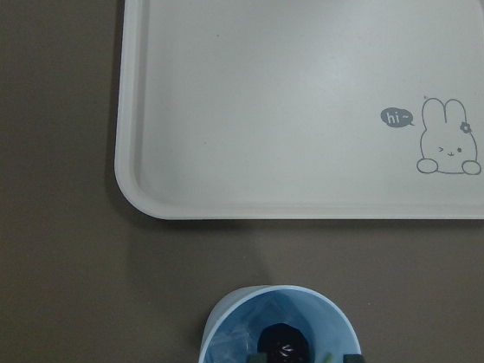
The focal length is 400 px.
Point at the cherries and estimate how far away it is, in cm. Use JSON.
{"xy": [286, 345], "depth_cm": 23.5}
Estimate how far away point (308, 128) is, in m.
0.295
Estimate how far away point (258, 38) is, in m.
0.297
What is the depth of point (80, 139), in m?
0.252
